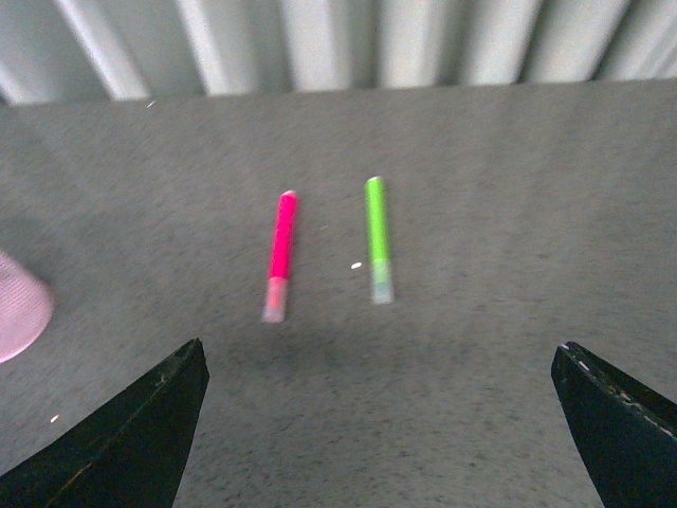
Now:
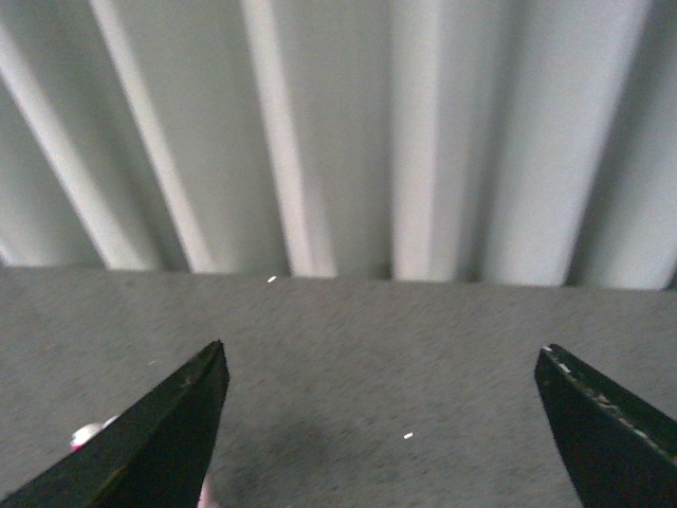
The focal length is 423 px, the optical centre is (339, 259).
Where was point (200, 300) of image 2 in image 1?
[16, 128]
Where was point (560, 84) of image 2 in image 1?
out of view
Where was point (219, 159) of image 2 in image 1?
out of view
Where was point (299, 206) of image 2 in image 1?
[83, 24]
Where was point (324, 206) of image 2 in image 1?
[111, 25]
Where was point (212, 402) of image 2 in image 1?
on the gripper
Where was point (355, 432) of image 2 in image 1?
[141, 215]
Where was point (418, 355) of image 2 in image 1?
[204, 157]
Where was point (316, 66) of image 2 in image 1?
out of view
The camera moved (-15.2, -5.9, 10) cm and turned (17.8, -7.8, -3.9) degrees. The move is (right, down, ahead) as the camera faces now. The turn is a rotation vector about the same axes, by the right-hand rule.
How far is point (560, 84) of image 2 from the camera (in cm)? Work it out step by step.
Same point in image 1: out of view, so can't triangulate
Depth by eye ≈ 33.4 cm
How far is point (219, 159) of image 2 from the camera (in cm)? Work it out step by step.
Same point in image 1: out of view, so can't triangulate
Depth by eye ≈ 44.4 cm
